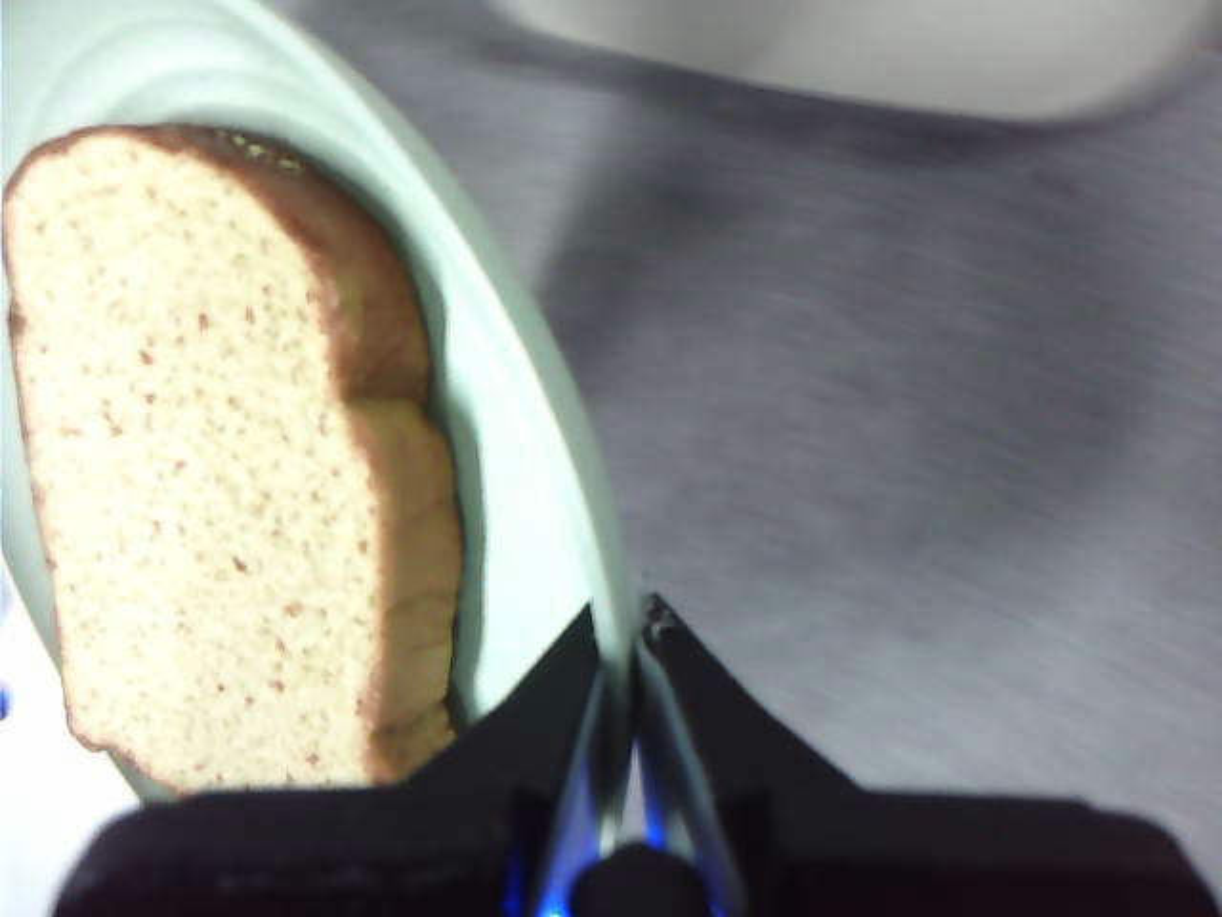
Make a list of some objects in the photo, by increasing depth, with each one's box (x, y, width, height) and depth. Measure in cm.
1. bread slice: [4, 126, 456, 665]; 15.2 cm
2. white container: [493, 0, 729, 120]; 21.5 cm

